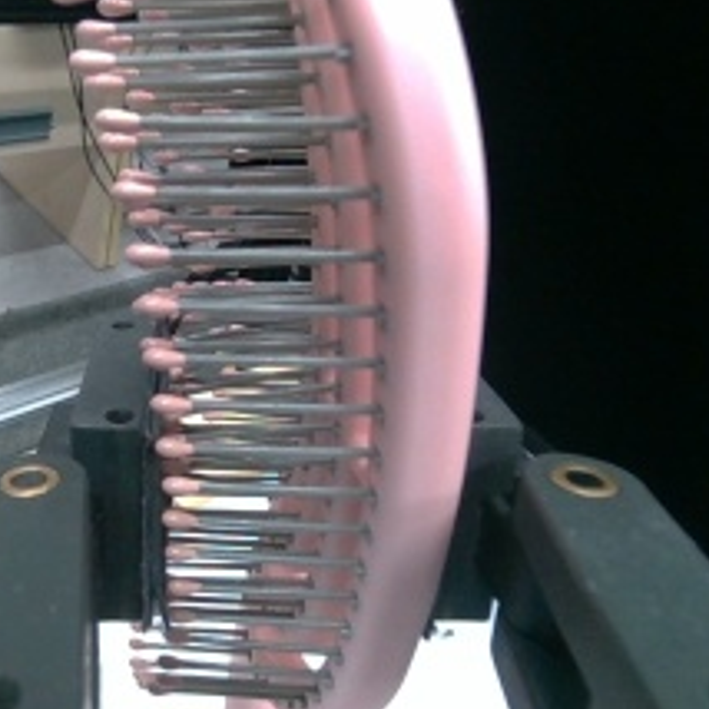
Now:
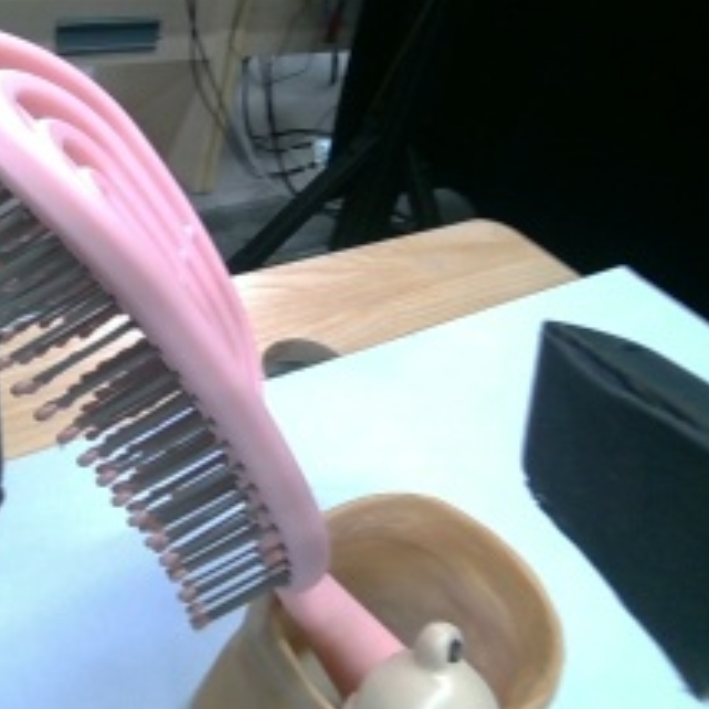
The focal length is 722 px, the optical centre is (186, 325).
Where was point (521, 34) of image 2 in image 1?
hidden
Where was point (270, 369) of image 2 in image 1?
hidden
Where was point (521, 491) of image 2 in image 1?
hidden
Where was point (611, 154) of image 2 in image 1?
hidden
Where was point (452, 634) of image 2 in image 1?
out of view
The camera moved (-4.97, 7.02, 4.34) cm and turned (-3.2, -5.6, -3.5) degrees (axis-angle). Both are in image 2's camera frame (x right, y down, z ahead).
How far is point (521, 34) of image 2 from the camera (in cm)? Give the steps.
In image 1: hidden, so can't triangulate
Depth ~ 112.4 cm
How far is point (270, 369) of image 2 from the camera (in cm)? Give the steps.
In image 1: hidden, so can't triangulate
Depth ~ 37.3 cm
